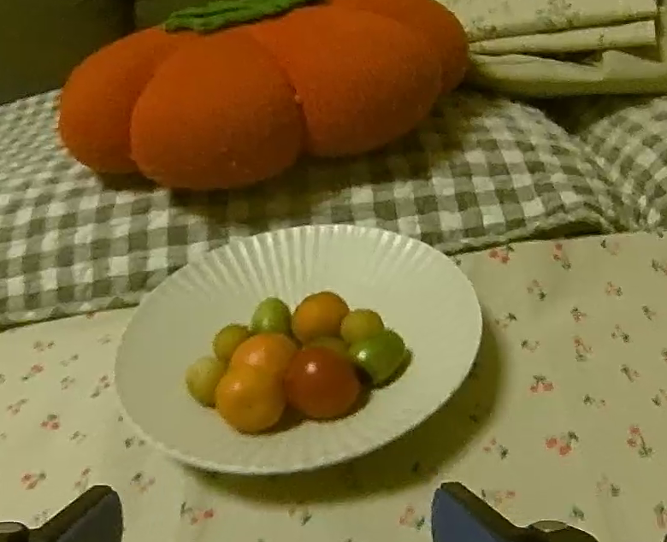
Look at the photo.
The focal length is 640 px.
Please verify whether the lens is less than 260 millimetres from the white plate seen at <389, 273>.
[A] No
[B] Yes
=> A
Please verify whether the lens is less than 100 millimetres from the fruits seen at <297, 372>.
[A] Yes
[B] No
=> B
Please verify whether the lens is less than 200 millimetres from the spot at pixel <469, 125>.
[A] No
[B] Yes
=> A
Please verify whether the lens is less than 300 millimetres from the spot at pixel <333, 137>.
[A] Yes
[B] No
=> B
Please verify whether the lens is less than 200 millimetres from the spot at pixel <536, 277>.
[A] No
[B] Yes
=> A
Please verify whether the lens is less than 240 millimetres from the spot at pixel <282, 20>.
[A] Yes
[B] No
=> B
